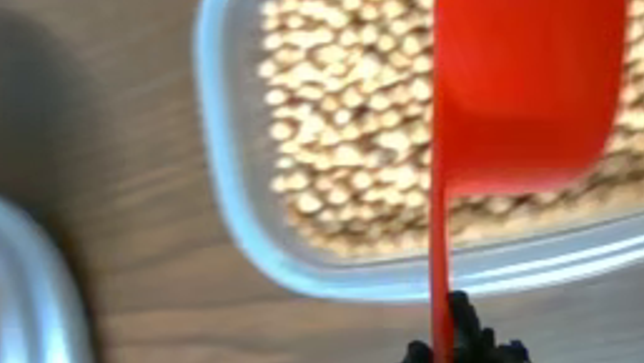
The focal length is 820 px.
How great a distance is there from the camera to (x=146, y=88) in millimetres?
360

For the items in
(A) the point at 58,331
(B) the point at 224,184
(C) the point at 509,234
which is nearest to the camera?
(C) the point at 509,234

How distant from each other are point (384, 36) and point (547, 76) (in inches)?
5.39

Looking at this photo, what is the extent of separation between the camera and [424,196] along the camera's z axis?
0.237m

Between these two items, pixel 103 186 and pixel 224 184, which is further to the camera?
pixel 103 186

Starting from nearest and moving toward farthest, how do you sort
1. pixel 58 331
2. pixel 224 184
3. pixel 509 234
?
1. pixel 509 234
2. pixel 224 184
3. pixel 58 331

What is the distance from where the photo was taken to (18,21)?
0.400 meters

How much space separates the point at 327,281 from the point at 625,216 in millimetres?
85

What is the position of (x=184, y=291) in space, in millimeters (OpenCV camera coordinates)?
(-55, 45, 352)

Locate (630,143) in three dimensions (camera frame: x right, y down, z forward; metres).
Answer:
(0.083, -0.010, 0.211)

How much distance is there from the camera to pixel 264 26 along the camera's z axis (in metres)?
0.260

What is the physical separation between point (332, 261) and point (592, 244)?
7.8 cm

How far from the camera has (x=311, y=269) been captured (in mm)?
239

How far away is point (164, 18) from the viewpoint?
355mm

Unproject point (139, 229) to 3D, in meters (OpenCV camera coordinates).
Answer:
(-0.076, 0.020, 0.364)

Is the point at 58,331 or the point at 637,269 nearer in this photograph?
the point at 637,269

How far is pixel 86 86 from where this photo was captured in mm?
378

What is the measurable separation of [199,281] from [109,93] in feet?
0.306

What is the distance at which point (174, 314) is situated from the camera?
35.6 centimetres

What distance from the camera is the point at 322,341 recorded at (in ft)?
1.047

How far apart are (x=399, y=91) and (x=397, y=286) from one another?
0.058 metres

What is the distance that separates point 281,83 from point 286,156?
0.023 metres

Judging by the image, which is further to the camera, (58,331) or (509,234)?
(58,331)
